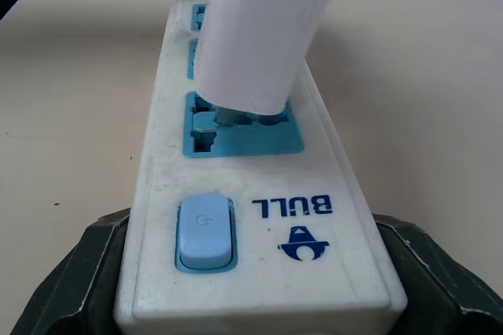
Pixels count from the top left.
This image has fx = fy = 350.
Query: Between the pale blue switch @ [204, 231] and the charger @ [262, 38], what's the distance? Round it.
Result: ~4 cm
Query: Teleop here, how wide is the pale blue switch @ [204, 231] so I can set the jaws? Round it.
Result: ~1 cm
